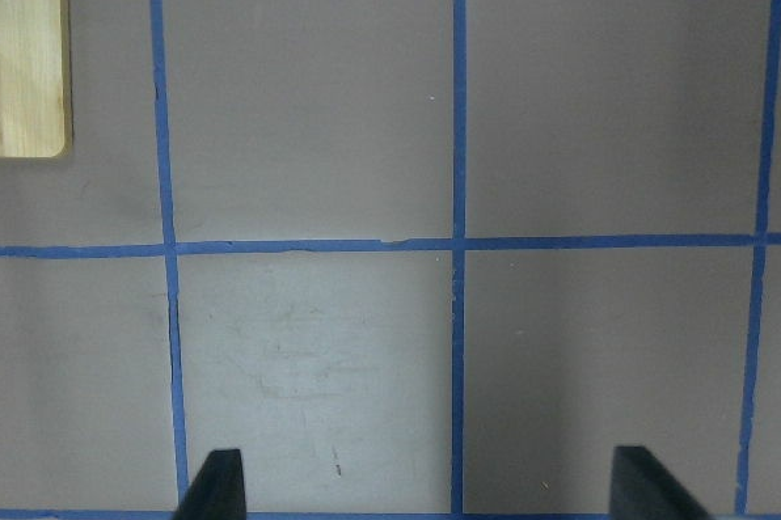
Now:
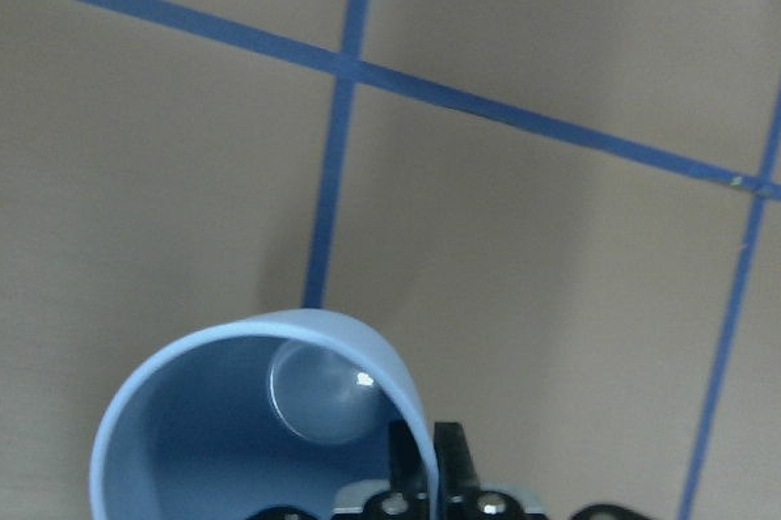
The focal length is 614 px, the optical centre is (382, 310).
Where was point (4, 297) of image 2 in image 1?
[299, 109]
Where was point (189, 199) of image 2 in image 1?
[381, 32]
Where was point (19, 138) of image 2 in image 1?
[292, 21]
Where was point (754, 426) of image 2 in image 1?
out of view
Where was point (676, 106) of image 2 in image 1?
out of view
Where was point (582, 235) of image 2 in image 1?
out of view
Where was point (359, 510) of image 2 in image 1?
on the gripper
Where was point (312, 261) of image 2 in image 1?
[457, 52]
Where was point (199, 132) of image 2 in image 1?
out of view
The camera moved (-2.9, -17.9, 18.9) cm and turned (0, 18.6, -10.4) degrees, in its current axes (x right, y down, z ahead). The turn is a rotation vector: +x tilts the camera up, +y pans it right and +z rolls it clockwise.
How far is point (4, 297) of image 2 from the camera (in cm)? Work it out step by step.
Same point in image 1: (299, 109)
Lens distortion: small
Corrected for the turn = (299, 109) rotated by (0, -18.6, 10.4) degrees = (123, 58)
Parallax in y = 58 - 297 = -239 px
Pixels from centre = 58 - 310 = -252 px
Depth = (focal length * move down - pixels from centre * move ahead) / parallax = (614 * (-17.9) - (-252) * 18.9) / (-239) = (-10990.6 - (-4762.8)) / (-239) = -6227.8 / (-239) = 26.1 cm
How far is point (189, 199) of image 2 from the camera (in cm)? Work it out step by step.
Same point in image 1: (381, 32)
Lens distortion: small
Corrected for the turn = (381, 32) rotated by (0, -18.6, 10.4) degrees = (230, 7)
Parallax in y = 7 - 199 = -192 px
Pixels from centre = 7 - 310 = -303 px
Depth = (focal length * move down - pixels from centre * move ahead) / parallax = (614 * (-17.9) - (-303) * 18.9) / (-192) = (-10990.6 - (-5726.7)) / (-192) = -5263.9 / (-192) = 27.4 cm
